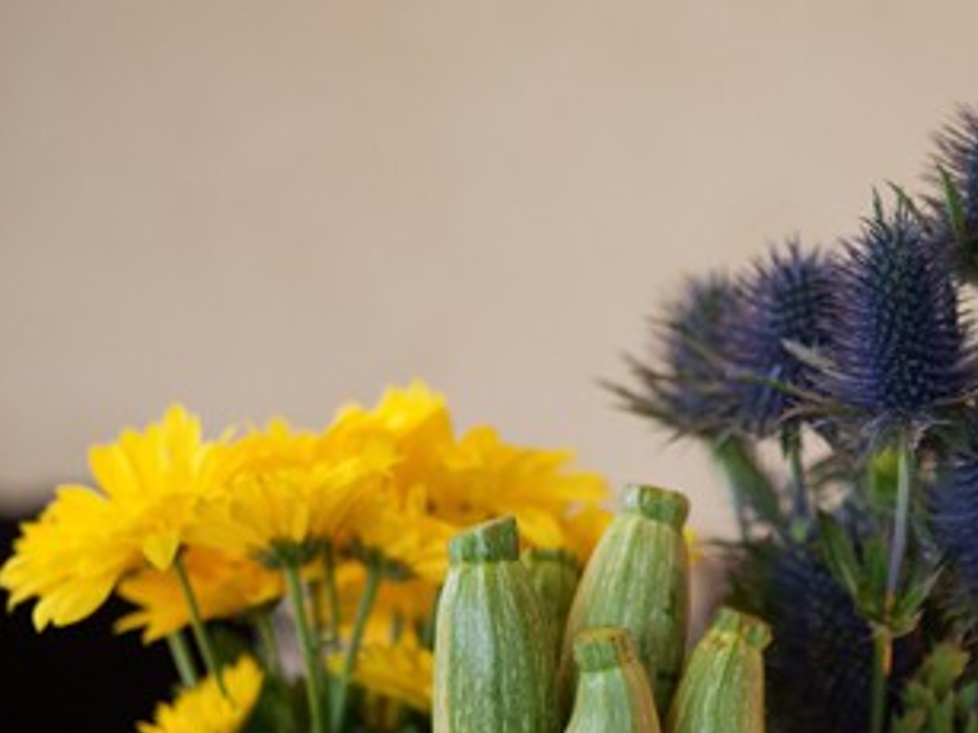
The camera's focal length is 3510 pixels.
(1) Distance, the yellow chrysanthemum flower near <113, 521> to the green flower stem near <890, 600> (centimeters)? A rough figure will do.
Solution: 22 cm
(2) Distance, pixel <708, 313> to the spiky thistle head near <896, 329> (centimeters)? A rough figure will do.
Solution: 13 cm
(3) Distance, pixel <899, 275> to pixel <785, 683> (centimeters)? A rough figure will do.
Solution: 14 cm
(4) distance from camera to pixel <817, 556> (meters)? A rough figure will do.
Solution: 1.01 m
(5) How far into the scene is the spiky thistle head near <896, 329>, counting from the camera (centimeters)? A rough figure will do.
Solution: 93 cm
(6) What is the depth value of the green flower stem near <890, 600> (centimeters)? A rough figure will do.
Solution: 98 cm
